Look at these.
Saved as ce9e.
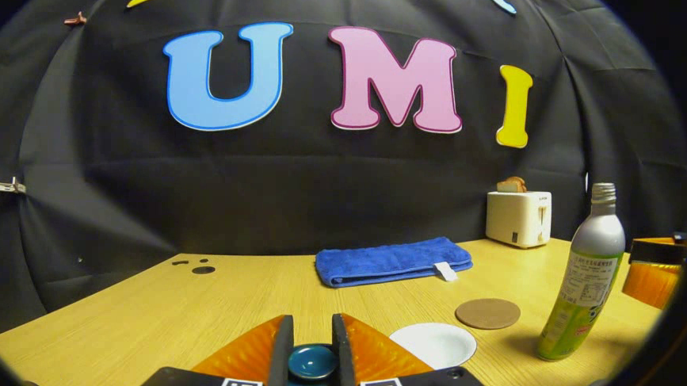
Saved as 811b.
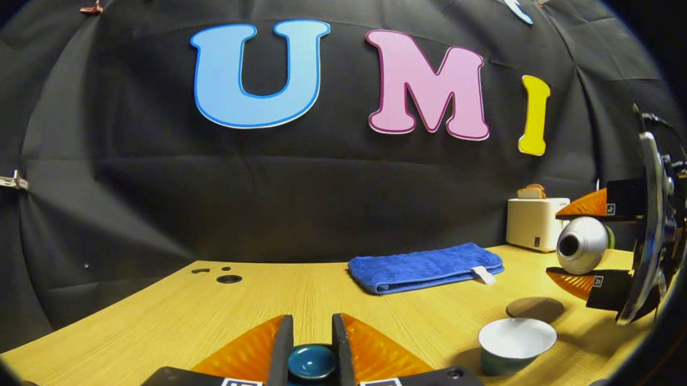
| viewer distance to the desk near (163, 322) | 232 mm |
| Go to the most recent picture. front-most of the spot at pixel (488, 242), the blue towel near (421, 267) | the blue towel near (421, 267) |
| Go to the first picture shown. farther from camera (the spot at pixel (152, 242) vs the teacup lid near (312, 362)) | the spot at pixel (152, 242) |
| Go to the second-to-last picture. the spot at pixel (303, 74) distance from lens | 530 mm |
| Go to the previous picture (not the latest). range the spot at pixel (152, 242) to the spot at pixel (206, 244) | 168 mm |
